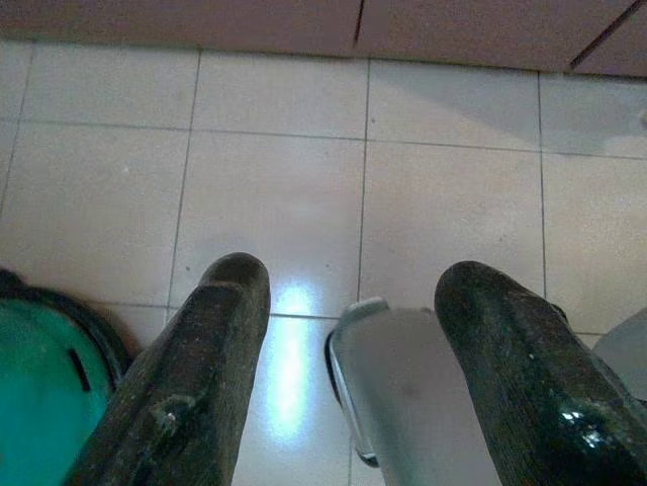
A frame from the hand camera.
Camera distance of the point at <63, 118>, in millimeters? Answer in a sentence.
The camera is separated from the point at <63, 118> by 680 mm.
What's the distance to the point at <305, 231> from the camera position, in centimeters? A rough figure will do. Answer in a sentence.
The z-distance from the camera to the point at <305, 231> is 66 cm.
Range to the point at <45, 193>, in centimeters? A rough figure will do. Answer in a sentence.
The estimated depth of the point at <45, 193> from the camera is 66 cm.
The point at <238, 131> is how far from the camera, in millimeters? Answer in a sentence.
The z-distance from the camera to the point at <238, 131> is 685 mm.
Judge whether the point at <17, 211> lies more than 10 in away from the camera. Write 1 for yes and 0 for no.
1
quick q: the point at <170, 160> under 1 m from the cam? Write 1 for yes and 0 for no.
1
